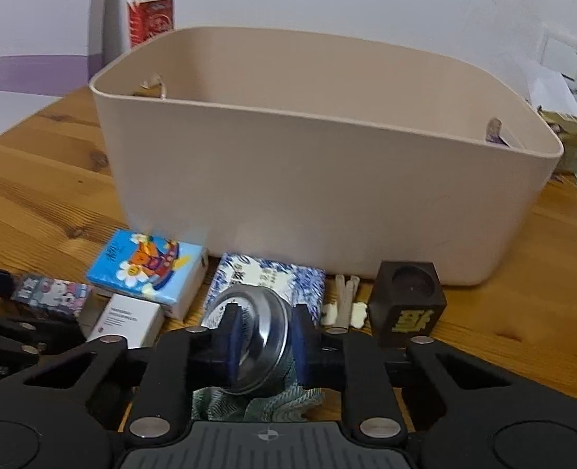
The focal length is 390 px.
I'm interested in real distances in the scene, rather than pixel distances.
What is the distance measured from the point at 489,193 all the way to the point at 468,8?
0.478m

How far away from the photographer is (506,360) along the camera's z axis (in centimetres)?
22.1

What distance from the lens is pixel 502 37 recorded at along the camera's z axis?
0.501 metres

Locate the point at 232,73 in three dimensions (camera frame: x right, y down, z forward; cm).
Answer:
(-5.5, -15.9, 36.2)

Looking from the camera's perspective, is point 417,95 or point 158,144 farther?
point 417,95

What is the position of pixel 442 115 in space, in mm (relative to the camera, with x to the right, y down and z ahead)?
(156, -118, 359)

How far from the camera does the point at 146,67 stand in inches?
11.10

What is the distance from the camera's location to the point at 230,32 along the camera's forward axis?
33.6 centimetres

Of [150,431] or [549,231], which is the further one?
[549,231]

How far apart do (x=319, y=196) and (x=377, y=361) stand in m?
0.133

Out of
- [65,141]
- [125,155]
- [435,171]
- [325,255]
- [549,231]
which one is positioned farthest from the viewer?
[65,141]

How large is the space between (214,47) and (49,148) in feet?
0.714

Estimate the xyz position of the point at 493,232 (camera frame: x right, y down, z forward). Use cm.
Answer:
(12.7, 0.0, 21.8)

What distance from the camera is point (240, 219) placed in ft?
0.745

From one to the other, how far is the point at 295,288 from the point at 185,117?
114mm

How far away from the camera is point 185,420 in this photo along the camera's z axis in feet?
0.198

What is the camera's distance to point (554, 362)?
220 mm

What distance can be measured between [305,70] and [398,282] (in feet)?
0.784

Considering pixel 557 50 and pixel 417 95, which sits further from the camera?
pixel 557 50

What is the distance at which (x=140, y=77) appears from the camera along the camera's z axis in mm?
274

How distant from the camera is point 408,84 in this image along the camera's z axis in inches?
13.78

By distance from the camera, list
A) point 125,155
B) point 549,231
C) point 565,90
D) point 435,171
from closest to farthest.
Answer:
point 435,171 → point 125,155 → point 549,231 → point 565,90

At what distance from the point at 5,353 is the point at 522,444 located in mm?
162
